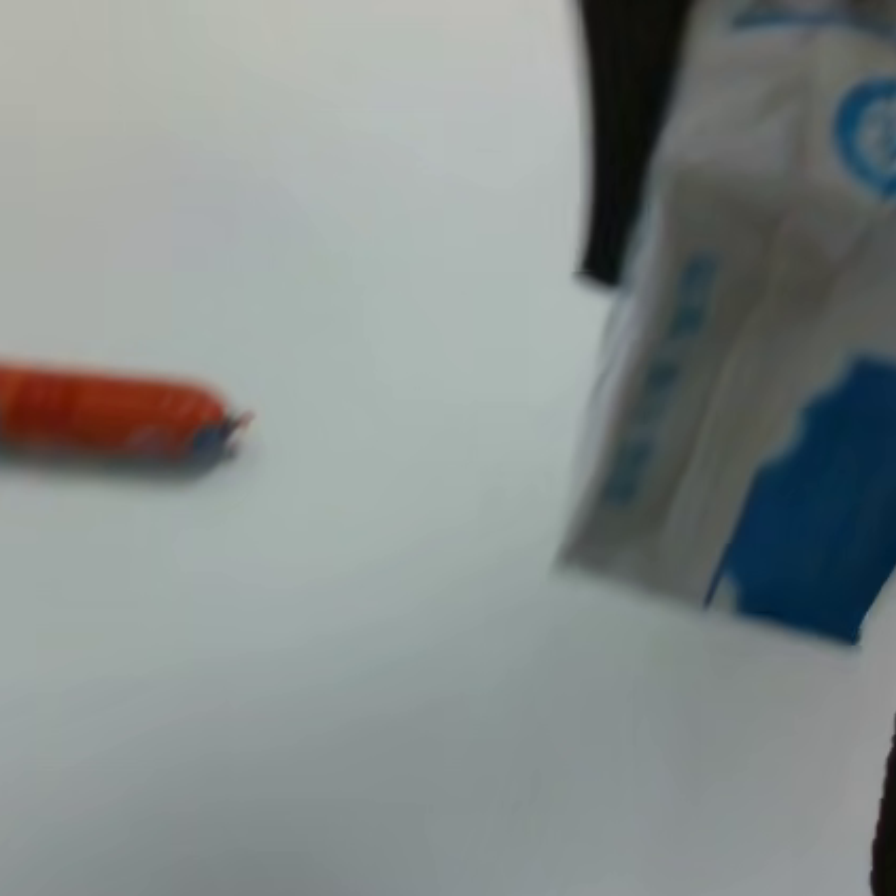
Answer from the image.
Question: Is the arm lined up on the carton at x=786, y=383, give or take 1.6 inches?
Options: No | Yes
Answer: No

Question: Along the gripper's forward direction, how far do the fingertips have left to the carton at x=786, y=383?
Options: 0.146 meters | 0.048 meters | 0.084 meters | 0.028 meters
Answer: 0.048 meters

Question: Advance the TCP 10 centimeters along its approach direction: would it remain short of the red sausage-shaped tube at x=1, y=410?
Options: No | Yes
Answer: Yes

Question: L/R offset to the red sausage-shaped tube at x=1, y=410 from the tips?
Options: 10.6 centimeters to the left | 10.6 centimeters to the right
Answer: 10.6 centimeters to the left

